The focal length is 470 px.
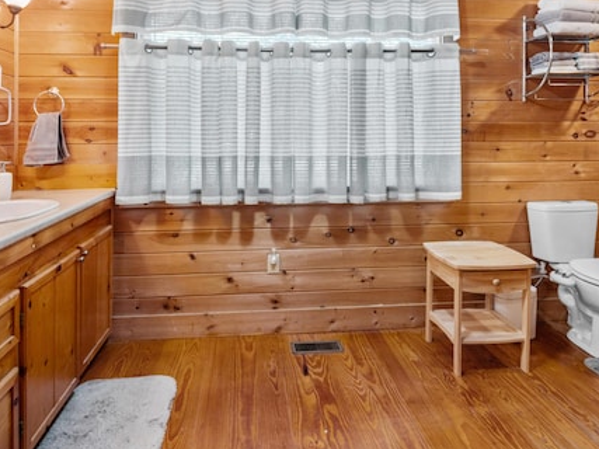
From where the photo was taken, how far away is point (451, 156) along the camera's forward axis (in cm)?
277

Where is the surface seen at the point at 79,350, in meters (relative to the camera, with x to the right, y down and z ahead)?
(-1.00, 0.57, 2.12)

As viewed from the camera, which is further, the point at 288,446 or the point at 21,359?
the point at 288,446

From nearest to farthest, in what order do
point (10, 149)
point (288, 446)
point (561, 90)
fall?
point (288, 446) < point (10, 149) < point (561, 90)

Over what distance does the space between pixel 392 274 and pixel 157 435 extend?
1681 mm

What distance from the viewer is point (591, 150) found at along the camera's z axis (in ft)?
10.1

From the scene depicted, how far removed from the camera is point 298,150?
2693 mm

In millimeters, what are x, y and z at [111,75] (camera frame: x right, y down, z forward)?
(-1095, -869, 2684)

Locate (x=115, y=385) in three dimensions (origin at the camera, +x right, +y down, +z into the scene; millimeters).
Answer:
(-887, 774, 2251)

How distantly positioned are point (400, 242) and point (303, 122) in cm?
97

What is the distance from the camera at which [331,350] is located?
8.84 feet

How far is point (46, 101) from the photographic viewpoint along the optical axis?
2.65m

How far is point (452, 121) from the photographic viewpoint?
109 inches

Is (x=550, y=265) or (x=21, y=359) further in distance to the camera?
(x=550, y=265)

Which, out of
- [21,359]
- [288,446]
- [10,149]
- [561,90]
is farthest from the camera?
[561,90]

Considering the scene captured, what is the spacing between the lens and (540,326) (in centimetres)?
306

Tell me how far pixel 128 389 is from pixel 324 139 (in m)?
1.66

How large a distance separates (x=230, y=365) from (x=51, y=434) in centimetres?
90

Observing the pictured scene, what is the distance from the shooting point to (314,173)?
2.72 meters

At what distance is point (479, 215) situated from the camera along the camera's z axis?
3.03 metres

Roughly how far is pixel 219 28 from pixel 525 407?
96.4 inches

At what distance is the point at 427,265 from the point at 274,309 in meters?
0.96

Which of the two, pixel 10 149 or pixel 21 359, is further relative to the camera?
pixel 10 149
